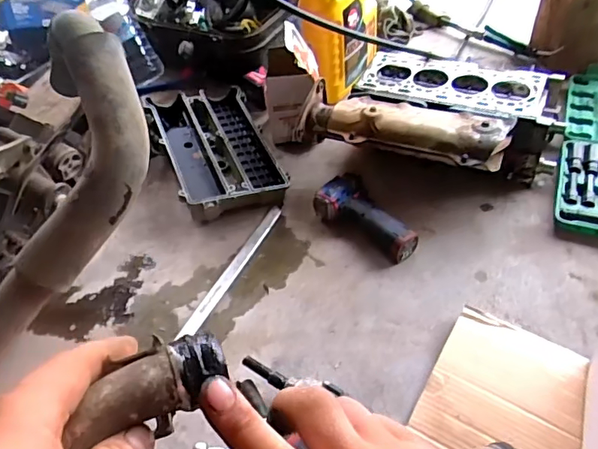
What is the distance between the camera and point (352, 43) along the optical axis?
3.699 ft

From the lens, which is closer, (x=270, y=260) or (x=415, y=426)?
(x=415, y=426)

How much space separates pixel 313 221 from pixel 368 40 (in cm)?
47.2

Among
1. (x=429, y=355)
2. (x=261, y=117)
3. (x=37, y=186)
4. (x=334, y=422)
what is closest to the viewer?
(x=334, y=422)

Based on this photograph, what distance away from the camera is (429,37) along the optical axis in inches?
51.97

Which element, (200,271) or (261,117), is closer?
(200,271)

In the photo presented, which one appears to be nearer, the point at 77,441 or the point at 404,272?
the point at 77,441

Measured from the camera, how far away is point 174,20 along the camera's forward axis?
4.095 feet

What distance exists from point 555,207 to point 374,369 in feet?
1.469

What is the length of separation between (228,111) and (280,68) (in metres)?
0.168

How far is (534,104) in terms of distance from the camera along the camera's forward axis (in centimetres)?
91.7

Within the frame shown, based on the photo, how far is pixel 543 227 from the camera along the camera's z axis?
0.889 m

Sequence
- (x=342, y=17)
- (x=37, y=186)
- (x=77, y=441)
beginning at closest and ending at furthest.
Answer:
(x=77, y=441), (x=37, y=186), (x=342, y=17)

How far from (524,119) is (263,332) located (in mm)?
580

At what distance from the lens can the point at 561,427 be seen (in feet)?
2.155

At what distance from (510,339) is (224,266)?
1.573 feet

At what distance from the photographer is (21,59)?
46.52 inches

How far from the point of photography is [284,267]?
2.904 feet

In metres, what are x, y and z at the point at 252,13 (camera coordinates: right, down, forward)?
(-0.116, -0.521, 1.257)

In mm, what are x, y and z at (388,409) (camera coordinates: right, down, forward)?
(124, 258, 705)

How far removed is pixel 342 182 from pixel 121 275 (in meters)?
0.432

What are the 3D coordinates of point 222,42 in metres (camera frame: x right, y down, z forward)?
(-0.175, -0.419, 1.170)

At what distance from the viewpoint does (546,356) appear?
728mm
